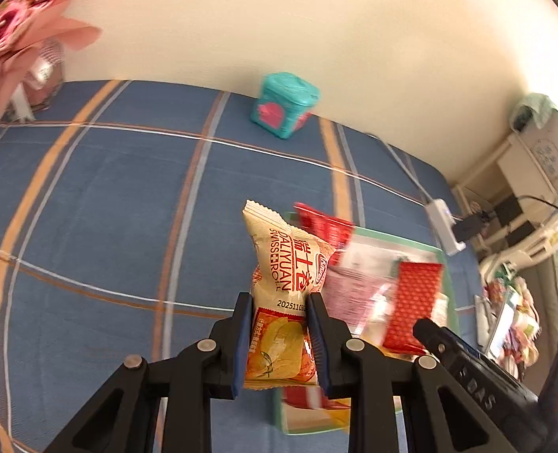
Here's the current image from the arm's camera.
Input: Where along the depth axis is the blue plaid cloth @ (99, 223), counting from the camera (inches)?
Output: 8 inches
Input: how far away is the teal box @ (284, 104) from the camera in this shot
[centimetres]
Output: 33 centimetres
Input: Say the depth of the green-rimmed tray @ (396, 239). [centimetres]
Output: 33 centimetres
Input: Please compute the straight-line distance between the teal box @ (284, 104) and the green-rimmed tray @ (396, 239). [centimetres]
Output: 26 centimetres
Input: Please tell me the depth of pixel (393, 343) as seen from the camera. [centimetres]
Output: 23 centimetres
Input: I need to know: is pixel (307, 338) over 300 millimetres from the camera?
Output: no
